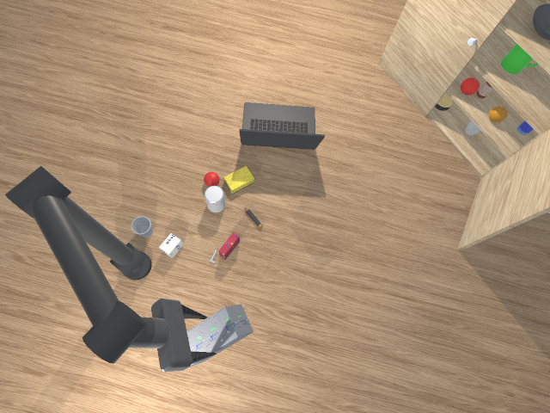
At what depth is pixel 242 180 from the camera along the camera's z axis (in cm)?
143.4

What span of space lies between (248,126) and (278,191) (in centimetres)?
34.0

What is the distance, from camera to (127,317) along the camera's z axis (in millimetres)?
658

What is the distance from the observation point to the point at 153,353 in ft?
3.946

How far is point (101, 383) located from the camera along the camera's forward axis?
115.7 cm

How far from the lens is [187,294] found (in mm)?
1285

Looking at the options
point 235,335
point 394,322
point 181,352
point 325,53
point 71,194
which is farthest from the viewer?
point 325,53

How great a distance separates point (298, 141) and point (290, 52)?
2.004ft

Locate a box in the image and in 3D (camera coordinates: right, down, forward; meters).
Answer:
(171,245), at (-0.386, 0.146, 1.285)

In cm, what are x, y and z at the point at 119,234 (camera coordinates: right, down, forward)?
(-61.1, 10.9, 135.0)

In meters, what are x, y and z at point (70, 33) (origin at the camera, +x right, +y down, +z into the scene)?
(-1.015, -0.858, 1.708)

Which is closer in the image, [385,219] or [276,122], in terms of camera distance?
[385,219]

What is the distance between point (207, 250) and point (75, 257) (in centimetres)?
68.6

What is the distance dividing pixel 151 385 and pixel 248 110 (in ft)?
3.846

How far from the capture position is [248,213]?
140.6 cm

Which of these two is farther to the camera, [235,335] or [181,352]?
[235,335]

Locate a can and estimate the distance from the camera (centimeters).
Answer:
(215, 199), 131.7 centimeters

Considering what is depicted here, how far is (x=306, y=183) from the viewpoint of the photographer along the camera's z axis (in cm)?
149.4

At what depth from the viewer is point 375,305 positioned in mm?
1321

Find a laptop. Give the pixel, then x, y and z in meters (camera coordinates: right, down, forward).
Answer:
[279,122], at (0.022, -0.386, 1.587)
